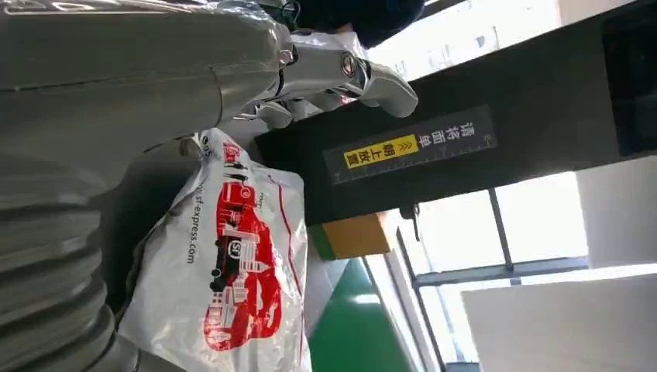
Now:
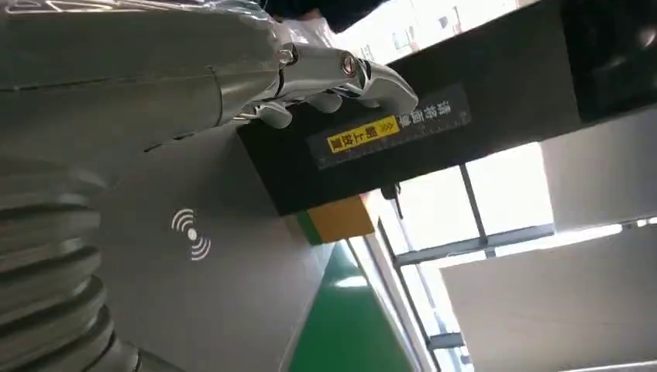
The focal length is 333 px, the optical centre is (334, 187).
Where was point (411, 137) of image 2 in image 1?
[430, 158]
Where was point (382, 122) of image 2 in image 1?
[401, 140]
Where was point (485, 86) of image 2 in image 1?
[513, 109]
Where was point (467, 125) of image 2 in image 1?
[492, 149]
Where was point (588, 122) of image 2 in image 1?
[628, 154]
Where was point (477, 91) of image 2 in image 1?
[504, 114]
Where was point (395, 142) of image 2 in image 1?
[414, 162]
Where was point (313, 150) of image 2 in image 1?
[329, 164]
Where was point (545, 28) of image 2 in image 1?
[583, 51]
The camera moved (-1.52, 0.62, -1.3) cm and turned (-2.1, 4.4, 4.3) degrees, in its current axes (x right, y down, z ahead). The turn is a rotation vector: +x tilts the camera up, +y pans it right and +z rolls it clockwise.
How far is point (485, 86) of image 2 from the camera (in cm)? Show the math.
Same point in image 1: (513, 109)
Lens distortion: small
With the camera's turn undone = (513, 109) rotated by (2.1, -4.4, -4.3) degrees = (476, 87)
Parallax in x = 476 - 485 = -9 px, too small to triangulate
Depth ~ 39.3 cm
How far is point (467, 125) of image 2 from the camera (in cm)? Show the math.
Same point in image 1: (492, 149)
Lens distortion: small
With the camera's turn undone = (492, 149) rotated by (2.1, -4.4, -4.3) degrees = (459, 127)
Parallax in x = 459 - 467 = -8 px, too small to triangulate
Depth ~ 41.7 cm
